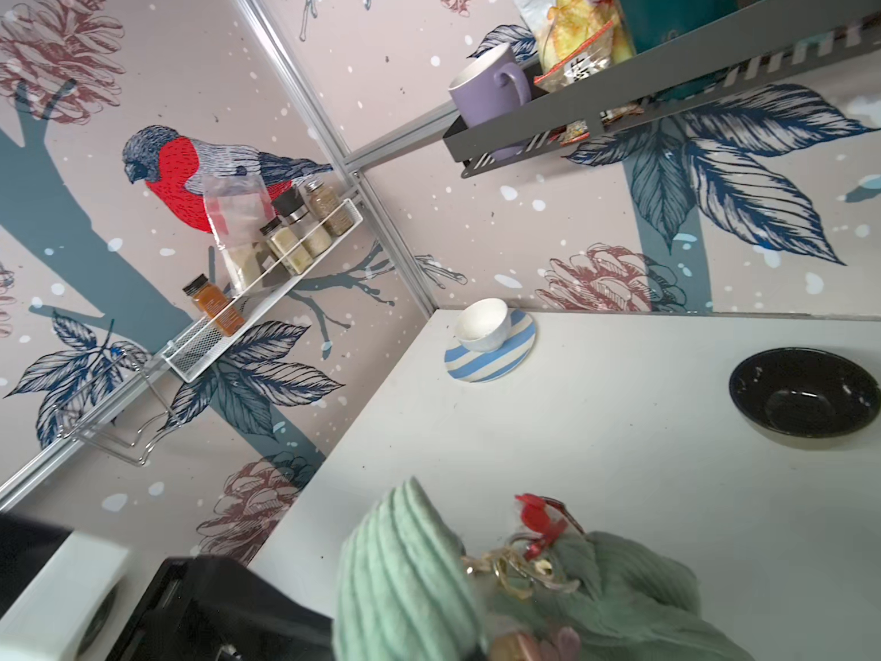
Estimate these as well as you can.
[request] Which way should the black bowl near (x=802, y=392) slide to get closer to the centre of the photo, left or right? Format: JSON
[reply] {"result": "left"}
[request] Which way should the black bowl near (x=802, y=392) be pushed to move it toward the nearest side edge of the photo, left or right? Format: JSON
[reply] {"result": "right"}
